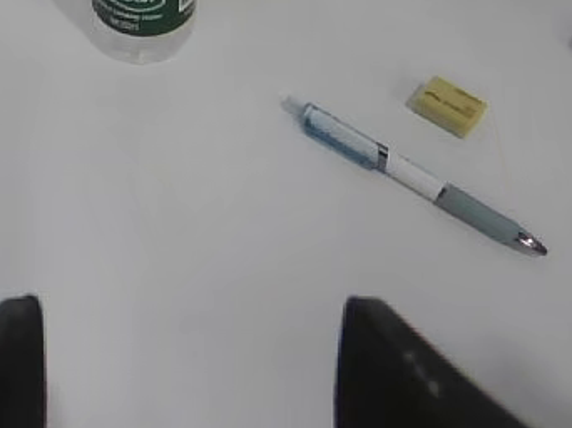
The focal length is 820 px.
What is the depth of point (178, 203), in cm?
41.5
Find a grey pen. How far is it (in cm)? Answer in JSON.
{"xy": [316, 124], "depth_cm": 44.1}
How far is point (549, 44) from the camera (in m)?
0.49
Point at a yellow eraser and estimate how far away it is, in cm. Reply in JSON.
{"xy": [440, 101], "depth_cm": 44.7}
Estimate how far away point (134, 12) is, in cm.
43.8
